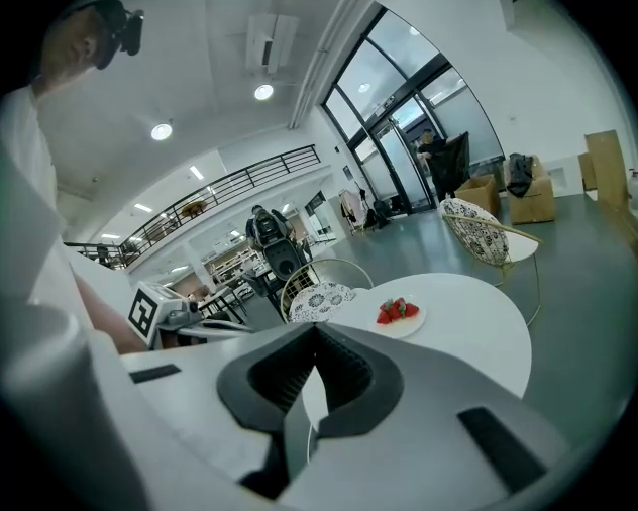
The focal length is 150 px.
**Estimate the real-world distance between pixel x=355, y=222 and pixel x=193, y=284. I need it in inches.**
219.9 inches.

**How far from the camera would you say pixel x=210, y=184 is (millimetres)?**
3910 millimetres.

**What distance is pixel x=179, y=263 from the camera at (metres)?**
3.733 metres.

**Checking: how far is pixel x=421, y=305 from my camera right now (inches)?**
13.0 inches.

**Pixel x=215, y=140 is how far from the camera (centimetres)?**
342.3 centimetres.

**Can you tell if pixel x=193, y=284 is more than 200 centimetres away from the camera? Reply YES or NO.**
YES.

